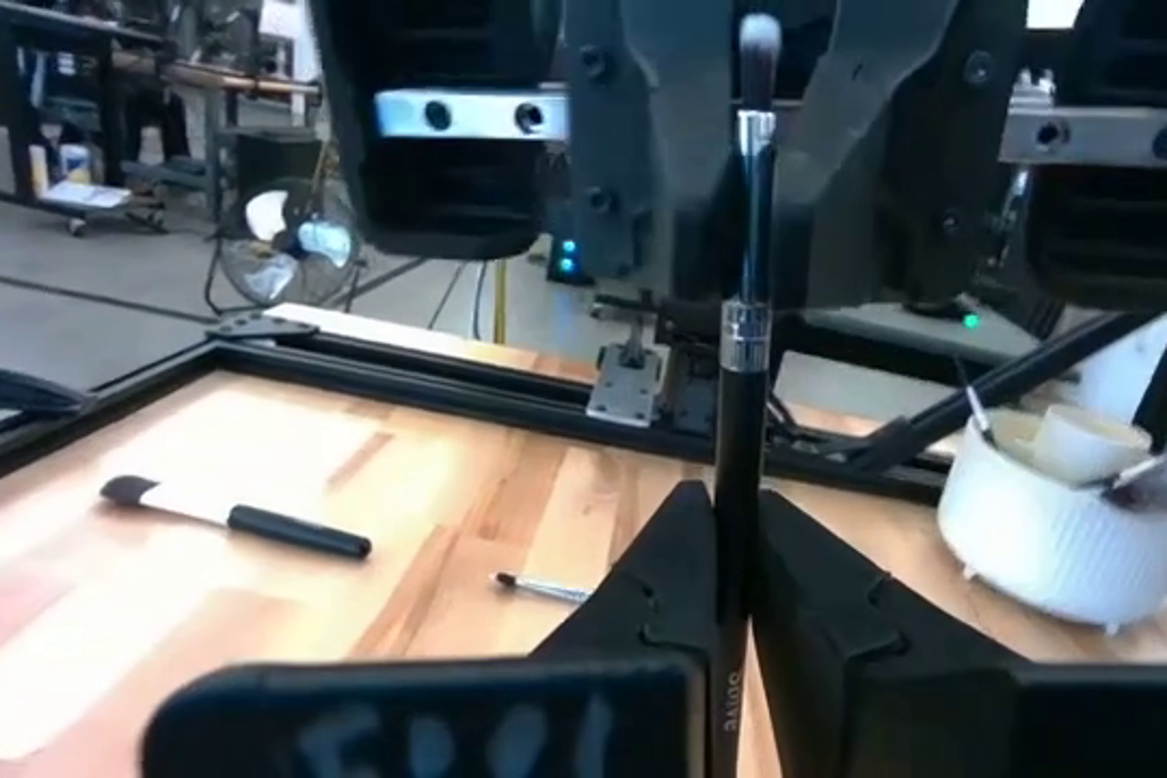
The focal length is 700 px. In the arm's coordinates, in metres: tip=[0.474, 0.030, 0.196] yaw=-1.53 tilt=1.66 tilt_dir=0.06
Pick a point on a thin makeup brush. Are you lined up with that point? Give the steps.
Thin makeup brush: at (738, 325)
Going straight down, the gripper lands at: (738, 517)
Offset right in the image ≈ -0.009 m
Offset up in the image ≈ -0.014 m, after correcting for the viewing angle (in raw pixels, the point is above the landing spot)
Image right, in the arm's axes = (cos(yaw), sin(yaw)) = (cos(-1.53), sin(-1.53)) = (0.041, -0.999)
Image up, in the arm's axes = (-sin(yaw), cos(yaw)) = (0.999, 0.041)
Move = offset right * image right + offset up * image up = -0.009 * (0.041, -0.999) + (-0.014) * (0.999, 0.041) = (-0.014, 0.008) m
Goal = tip + move = (0.474, 0.030) + (-0.014, 0.008) = (0.460, 0.038) m
Distance to move = sqrt((-0.014)^2 + 0.008^2) = 0.016 m
Lined up (within 0.02 m)? 0.016 < 0.02, so yes
